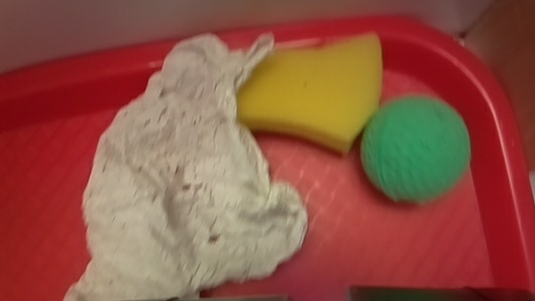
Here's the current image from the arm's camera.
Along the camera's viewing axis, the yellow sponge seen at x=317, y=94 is 13 cm out.
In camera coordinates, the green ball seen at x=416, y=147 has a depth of 12 cm.
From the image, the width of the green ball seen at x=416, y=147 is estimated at 4 cm.
